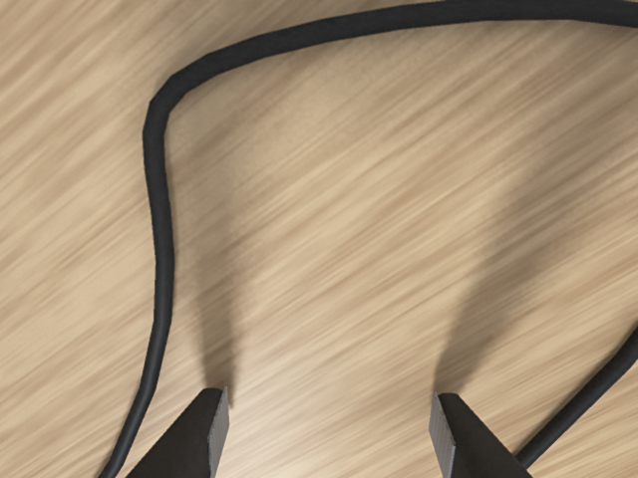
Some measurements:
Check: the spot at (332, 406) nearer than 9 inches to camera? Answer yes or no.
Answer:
Yes
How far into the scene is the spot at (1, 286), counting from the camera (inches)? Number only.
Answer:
4.5
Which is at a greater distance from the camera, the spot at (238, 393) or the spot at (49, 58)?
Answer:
spot at (238, 393)
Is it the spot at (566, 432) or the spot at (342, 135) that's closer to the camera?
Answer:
spot at (342, 135)
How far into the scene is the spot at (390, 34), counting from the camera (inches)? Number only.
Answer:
3.7
